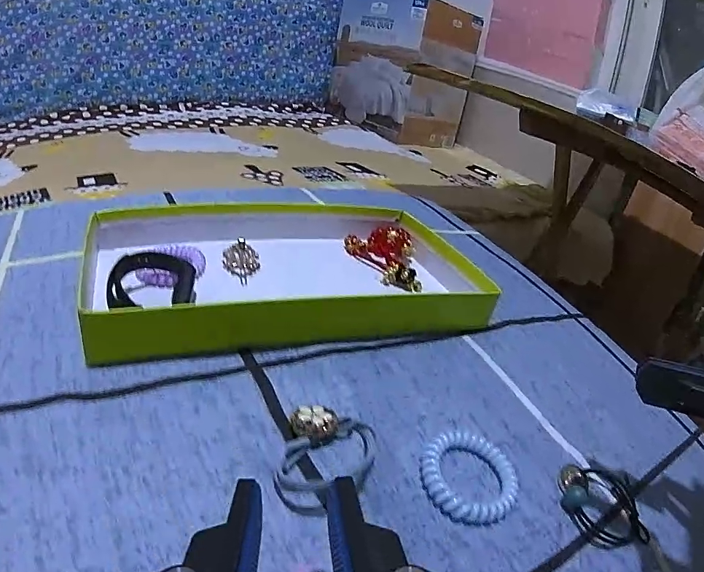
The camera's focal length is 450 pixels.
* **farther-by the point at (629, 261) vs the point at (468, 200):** 27.8 centimeters
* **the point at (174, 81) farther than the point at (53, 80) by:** 24.6 centimeters
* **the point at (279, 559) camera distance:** 14.2 centimeters
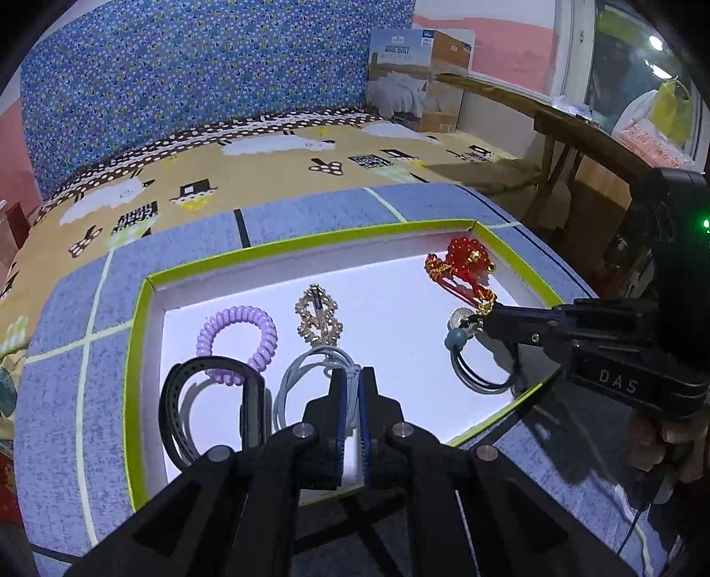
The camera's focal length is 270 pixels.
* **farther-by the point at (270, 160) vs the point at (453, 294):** 39.5 centimeters
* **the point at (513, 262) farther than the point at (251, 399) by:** 8.8 centimeters
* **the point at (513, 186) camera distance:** 61.3 centimeters
